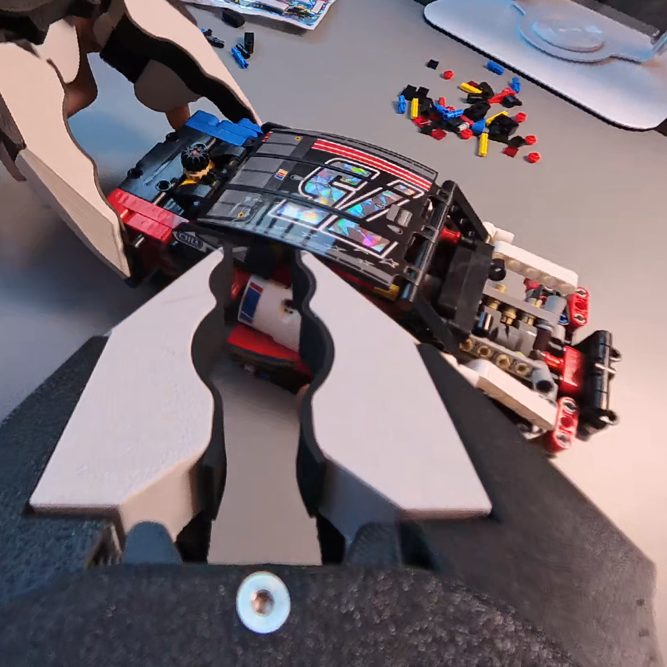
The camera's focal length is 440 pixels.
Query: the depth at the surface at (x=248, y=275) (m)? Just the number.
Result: 0.180
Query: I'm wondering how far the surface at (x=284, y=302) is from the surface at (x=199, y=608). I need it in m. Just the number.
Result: 0.138
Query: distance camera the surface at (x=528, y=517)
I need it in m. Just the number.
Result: 0.070
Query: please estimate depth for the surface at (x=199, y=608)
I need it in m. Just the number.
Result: 0.050
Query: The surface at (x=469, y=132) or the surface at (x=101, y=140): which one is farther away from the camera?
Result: surface at (x=469, y=132)
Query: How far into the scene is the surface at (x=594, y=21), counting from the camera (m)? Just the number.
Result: 0.447
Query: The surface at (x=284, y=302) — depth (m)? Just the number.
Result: 0.180
